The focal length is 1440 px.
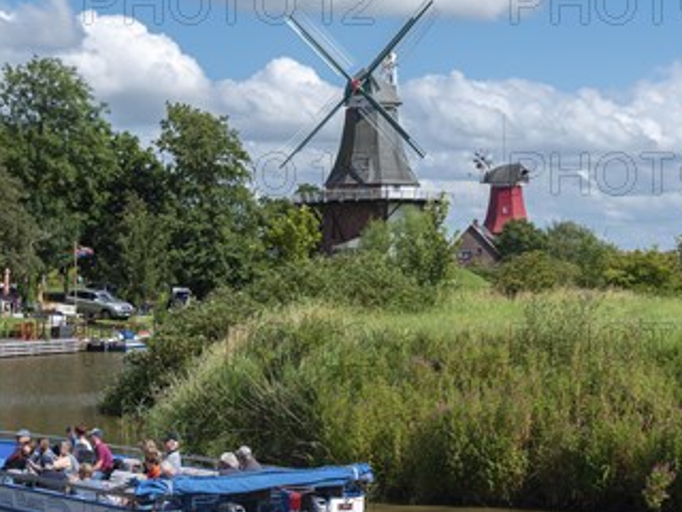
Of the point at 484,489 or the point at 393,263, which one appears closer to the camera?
the point at 484,489

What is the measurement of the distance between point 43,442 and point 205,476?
555cm

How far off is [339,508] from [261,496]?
1292 mm

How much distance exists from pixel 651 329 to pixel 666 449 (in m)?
5.19

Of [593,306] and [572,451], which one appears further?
[593,306]

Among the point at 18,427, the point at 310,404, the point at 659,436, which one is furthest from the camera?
the point at 18,427

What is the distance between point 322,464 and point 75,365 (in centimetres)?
4450

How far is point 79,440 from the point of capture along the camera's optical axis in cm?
2823

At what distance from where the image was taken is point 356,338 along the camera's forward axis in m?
31.7

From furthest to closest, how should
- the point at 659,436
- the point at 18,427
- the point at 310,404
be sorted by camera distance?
the point at 18,427 → the point at 310,404 → the point at 659,436

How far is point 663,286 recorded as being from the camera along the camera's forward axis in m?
61.5

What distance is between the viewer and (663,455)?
975 inches

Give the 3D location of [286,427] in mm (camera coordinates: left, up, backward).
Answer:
(1131, -3561, -29994)

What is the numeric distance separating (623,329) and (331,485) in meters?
8.85

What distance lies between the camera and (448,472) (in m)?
26.9

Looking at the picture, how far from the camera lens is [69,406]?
1946 inches

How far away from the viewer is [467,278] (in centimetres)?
6708

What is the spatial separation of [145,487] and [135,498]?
0.97 ft

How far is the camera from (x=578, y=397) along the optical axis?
26.5 m

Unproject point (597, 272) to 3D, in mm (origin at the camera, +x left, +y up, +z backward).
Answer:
(-12911, -801, -73129)

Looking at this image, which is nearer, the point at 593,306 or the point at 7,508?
the point at 7,508

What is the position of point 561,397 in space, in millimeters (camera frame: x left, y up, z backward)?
(-4041, -2598, -26667)

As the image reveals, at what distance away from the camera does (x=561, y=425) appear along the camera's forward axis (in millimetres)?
26077
